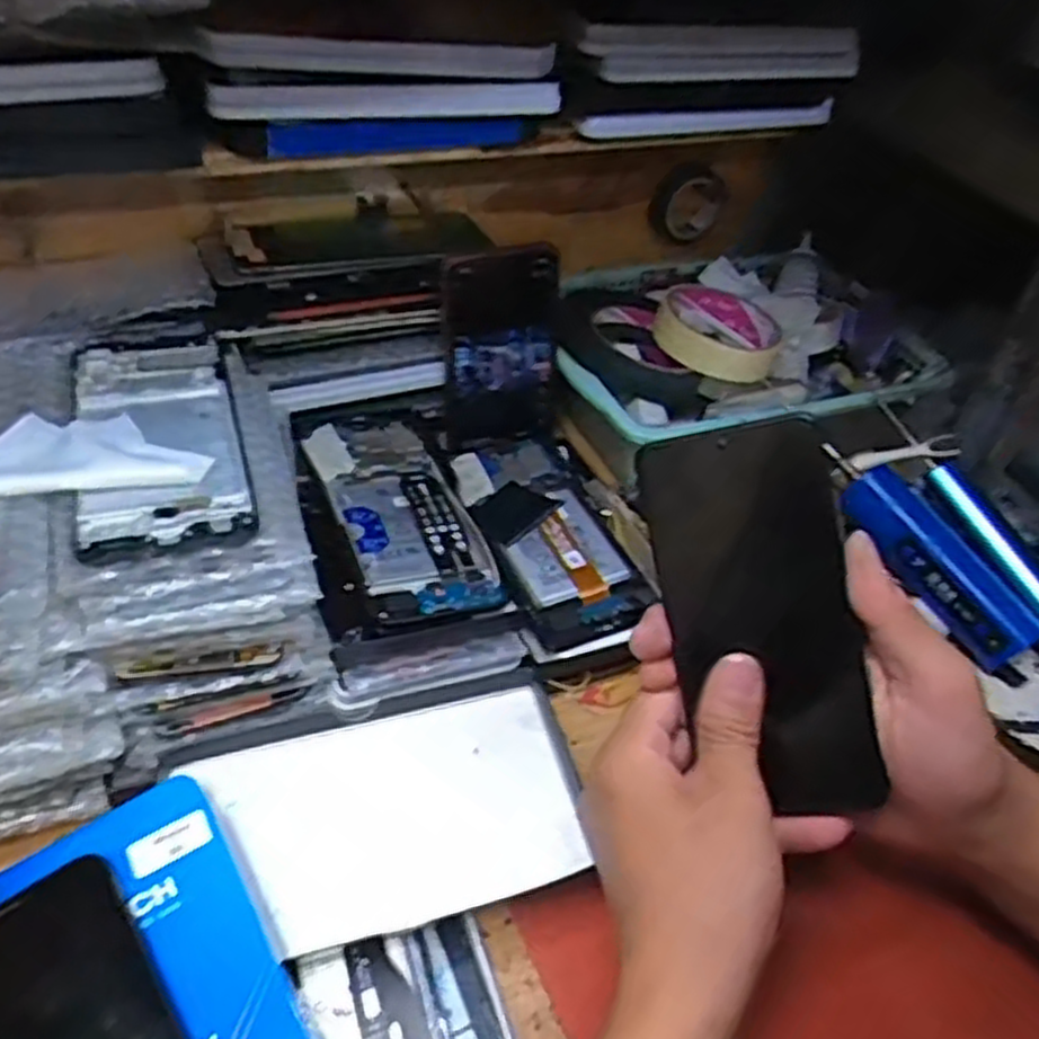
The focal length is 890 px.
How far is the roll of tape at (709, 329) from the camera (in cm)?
63.0
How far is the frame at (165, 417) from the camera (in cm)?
41.7
